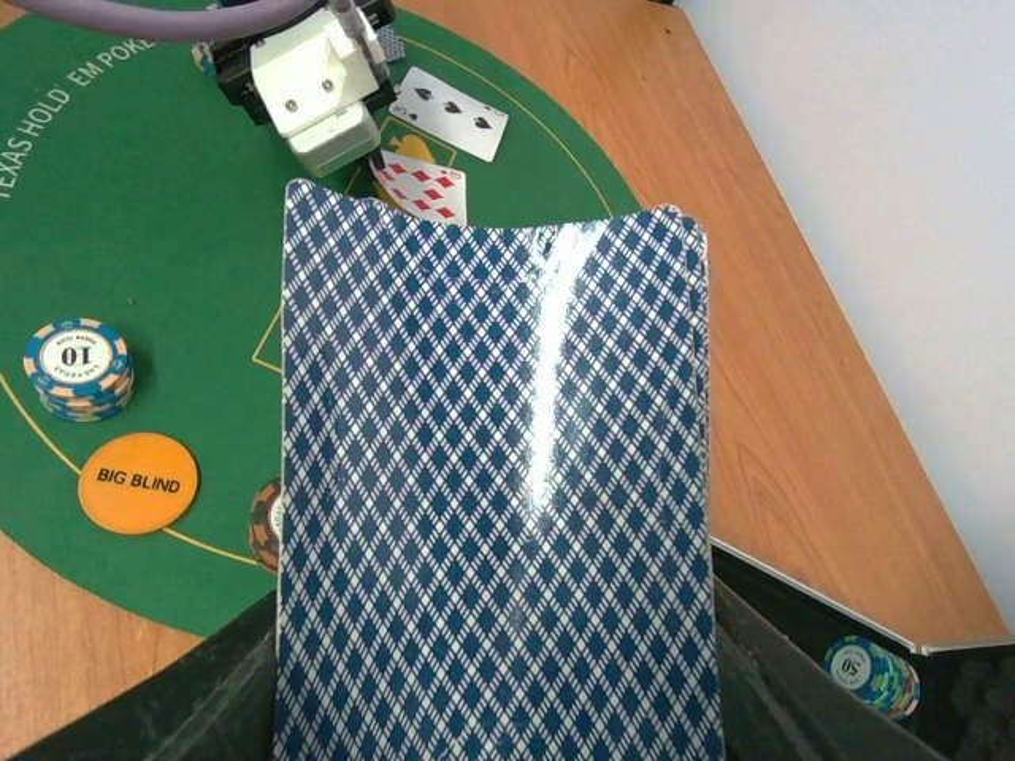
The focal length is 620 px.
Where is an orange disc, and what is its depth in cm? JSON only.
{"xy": [138, 479], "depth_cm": 28.9}
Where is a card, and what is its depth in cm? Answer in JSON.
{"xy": [428, 102], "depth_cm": 47.5}
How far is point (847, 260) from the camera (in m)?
0.591
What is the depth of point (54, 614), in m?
0.261
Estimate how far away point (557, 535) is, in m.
0.076
